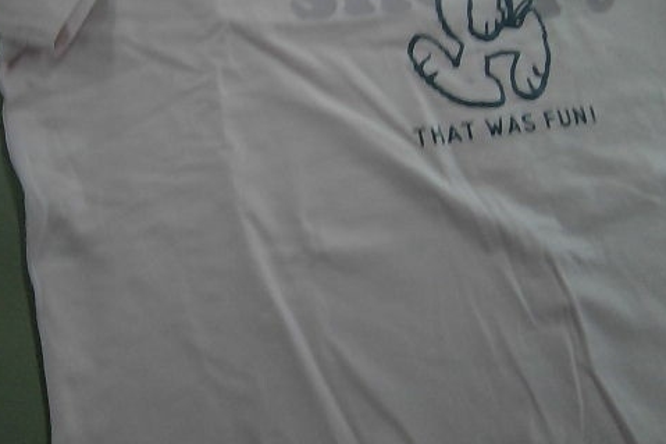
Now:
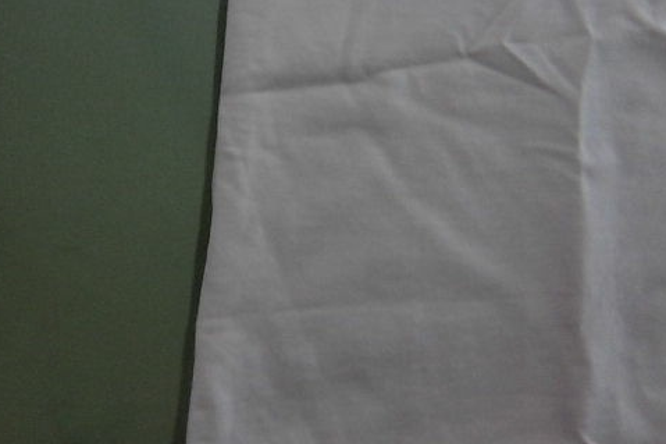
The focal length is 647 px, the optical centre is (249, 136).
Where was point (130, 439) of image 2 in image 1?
out of view
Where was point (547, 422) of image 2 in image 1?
out of view
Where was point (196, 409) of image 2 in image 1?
out of view
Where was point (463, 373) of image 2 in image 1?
out of view
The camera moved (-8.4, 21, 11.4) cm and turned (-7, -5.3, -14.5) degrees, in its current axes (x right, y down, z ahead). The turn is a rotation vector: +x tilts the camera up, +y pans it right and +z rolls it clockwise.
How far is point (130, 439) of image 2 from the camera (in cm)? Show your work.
Match in image 1: out of view, so can't triangulate
Estimated depth ≈ 16.0 cm
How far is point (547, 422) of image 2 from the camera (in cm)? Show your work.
Match in image 1: out of view, so can't triangulate
Estimated depth ≈ 17.3 cm
